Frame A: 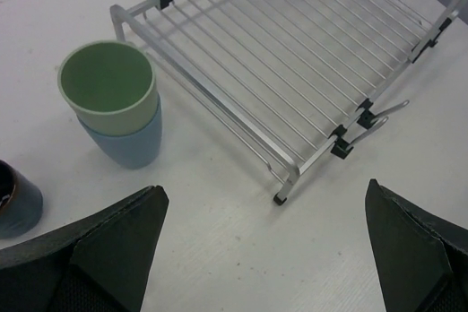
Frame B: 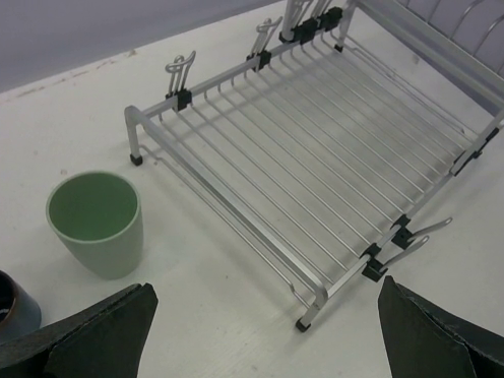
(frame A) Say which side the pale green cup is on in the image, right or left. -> left
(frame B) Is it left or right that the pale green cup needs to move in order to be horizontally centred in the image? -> right
